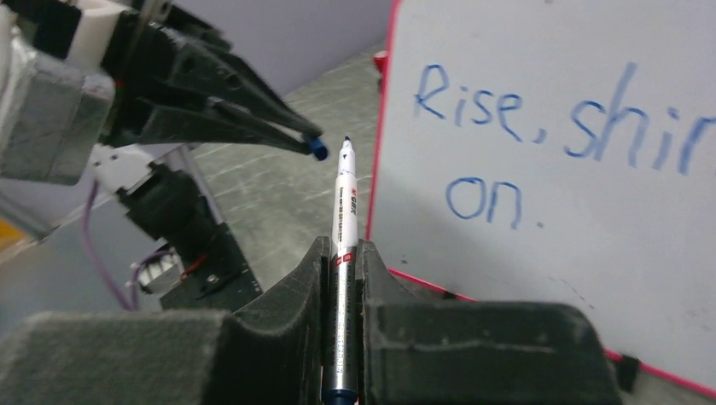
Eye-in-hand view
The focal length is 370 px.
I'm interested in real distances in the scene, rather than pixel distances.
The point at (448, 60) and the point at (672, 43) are 6.4 in apart.
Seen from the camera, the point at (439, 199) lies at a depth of 14.7 in.
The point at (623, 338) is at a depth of 12.1 in.
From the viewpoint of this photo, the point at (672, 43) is 9.9 in away.
